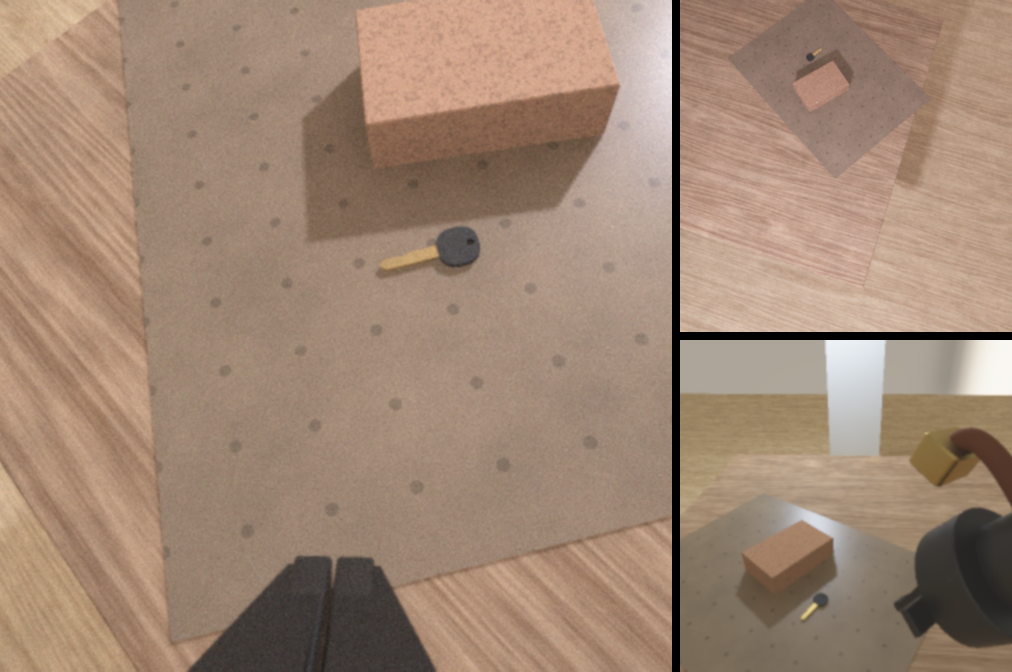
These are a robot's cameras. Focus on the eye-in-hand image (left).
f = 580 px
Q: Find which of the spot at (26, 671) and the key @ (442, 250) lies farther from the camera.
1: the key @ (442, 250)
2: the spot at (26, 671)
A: 2
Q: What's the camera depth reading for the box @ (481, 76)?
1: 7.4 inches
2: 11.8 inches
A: 2
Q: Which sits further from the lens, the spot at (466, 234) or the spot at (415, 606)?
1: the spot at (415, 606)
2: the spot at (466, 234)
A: 2
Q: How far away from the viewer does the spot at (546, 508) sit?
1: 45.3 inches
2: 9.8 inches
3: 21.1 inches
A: 2
